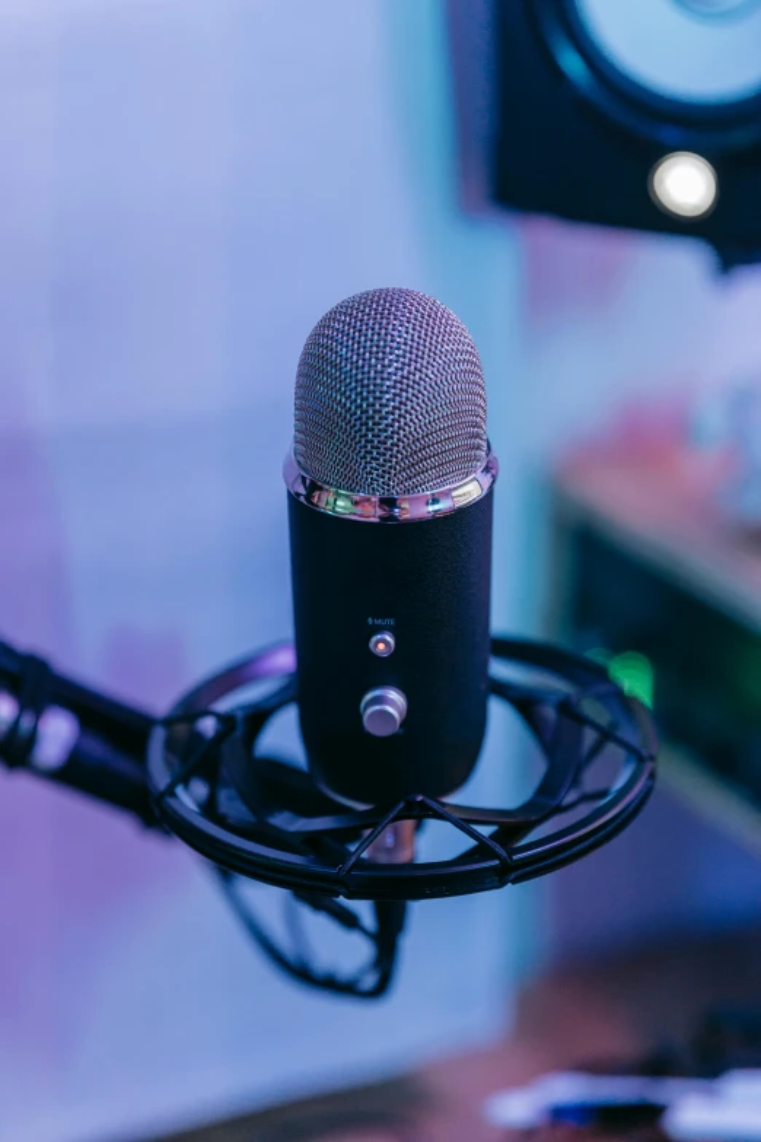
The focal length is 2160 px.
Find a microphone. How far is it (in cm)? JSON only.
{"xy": [389, 547], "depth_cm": 76.6}
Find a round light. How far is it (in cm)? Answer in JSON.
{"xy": [684, 185], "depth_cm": 104.3}
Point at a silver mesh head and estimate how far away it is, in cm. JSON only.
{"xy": [389, 397], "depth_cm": 74.9}
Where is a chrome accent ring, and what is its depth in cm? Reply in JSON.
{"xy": [389, 502], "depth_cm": 76.2}
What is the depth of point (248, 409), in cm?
121.0
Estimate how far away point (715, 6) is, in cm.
100.4
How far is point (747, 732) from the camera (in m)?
1.279
